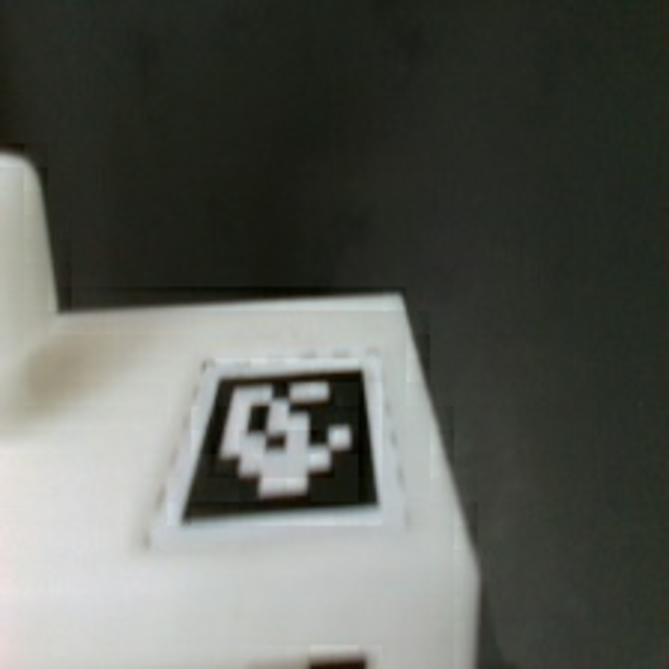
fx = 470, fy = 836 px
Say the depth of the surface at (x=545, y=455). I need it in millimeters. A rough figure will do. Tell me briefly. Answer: I'd say 147 millimeters.
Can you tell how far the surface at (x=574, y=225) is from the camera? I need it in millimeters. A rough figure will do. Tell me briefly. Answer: It's roughly 133 millimeters from the lens.
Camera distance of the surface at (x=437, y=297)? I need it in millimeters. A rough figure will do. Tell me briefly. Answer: I'd say 135 millimeters.
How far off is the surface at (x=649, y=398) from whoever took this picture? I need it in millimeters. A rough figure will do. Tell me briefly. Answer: Depth: 144 millimeters.
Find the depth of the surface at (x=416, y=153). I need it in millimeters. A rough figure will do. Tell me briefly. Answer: About 127 millimeters from the camera.
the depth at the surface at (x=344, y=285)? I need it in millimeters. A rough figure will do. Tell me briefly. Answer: Looks like 133 millimeters.
